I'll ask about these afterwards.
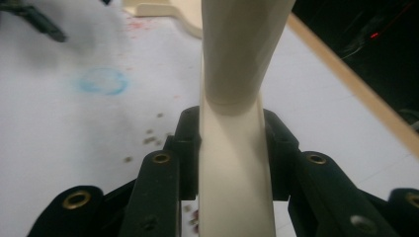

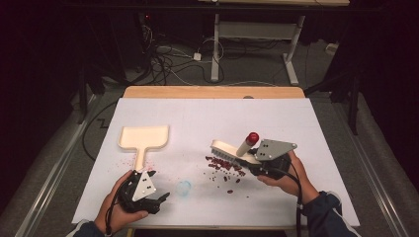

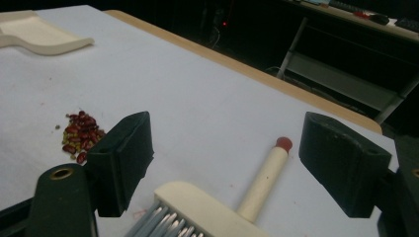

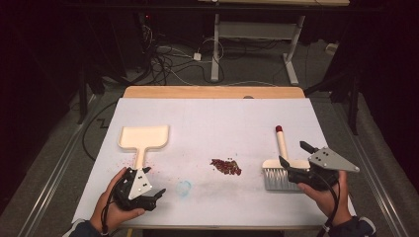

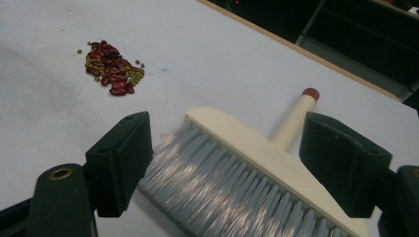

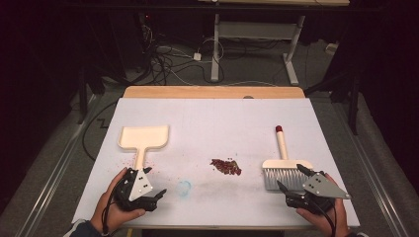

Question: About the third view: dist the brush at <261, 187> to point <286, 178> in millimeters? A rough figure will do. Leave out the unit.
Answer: 59

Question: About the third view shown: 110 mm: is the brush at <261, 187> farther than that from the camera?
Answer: yes

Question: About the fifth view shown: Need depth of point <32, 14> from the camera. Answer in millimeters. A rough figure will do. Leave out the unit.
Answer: 275

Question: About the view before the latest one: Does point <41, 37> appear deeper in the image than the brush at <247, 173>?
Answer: yes

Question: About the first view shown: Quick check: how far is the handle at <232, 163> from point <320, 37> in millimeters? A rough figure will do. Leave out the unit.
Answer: 1718

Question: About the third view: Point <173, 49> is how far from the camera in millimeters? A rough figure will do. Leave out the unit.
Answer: 491

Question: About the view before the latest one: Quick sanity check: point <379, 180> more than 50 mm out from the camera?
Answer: yes

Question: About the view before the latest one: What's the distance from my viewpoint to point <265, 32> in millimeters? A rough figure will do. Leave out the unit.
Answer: 522

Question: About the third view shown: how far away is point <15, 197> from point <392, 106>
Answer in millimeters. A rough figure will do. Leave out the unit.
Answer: 1836

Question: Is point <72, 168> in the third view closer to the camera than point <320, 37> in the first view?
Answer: yes

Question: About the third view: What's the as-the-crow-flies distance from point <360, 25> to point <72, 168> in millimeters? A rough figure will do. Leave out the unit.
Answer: 1193

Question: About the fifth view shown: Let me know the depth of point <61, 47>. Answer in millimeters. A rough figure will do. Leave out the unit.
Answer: 242

